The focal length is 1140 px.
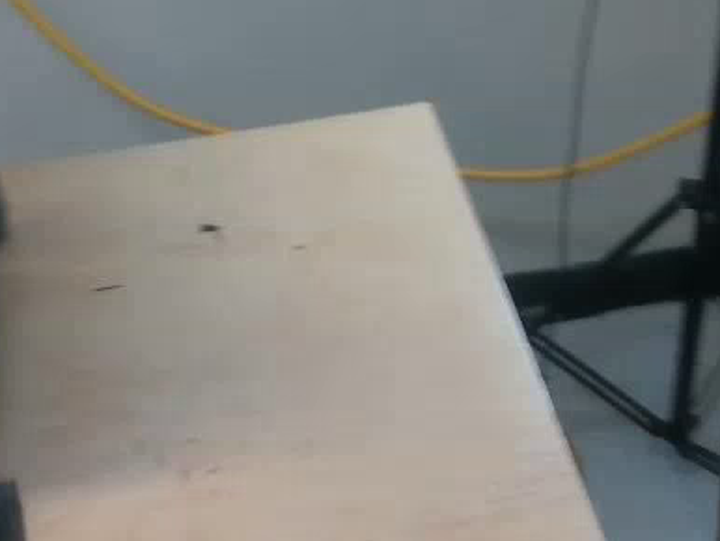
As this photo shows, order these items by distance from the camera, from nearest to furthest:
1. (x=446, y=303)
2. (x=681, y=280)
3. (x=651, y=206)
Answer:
(x=446, y=303)
(x=651, y=206)
(x=681, y=280)

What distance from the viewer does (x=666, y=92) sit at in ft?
4.502

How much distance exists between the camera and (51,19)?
1.156 meters

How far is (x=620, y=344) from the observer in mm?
1649

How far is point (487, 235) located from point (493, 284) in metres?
0.874

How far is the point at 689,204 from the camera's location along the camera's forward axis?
124.6 cm

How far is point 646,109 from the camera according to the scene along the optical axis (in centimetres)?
138.4

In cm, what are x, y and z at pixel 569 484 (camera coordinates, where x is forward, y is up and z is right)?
(52.9, -9.9, 9.7)

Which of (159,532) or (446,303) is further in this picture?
(446,303)

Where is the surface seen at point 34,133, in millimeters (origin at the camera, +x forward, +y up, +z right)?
(1237, 149, -352)

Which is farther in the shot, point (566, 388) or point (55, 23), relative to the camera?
point (566, 388)

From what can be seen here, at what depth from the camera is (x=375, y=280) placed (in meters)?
0.649

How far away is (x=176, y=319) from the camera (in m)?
0.637

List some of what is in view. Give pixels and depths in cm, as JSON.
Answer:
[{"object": "tripod stand", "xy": [709, 206], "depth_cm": 123.4}]

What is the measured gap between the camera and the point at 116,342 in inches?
24.68

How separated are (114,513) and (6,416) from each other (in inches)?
3.68

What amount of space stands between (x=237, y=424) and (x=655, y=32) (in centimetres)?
91.0

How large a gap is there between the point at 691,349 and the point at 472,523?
3.111 ft
